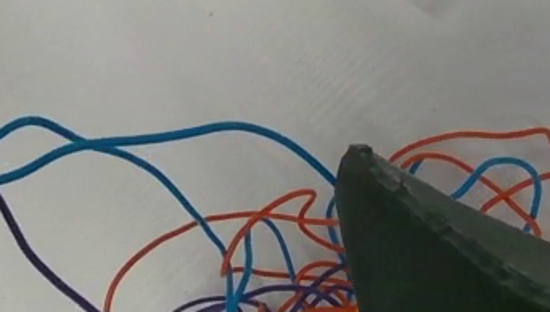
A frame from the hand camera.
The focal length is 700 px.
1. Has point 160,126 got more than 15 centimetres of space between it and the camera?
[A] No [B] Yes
B
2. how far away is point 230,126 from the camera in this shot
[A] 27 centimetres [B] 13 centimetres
A
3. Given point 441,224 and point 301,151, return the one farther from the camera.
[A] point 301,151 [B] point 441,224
A
